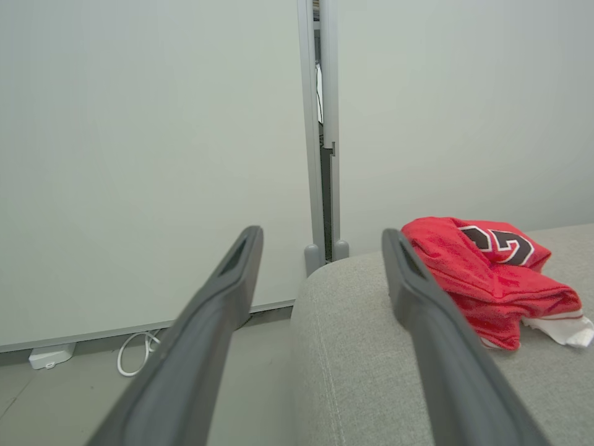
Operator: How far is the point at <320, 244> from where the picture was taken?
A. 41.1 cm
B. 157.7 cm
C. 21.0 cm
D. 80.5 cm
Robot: D
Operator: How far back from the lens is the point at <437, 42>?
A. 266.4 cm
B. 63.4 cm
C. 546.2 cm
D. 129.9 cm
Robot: B
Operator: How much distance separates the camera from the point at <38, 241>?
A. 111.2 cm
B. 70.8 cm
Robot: B
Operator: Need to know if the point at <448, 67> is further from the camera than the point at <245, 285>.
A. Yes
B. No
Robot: A
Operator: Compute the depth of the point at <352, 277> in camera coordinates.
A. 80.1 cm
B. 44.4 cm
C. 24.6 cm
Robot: B
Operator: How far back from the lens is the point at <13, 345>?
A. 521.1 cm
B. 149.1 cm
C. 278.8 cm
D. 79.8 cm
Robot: D
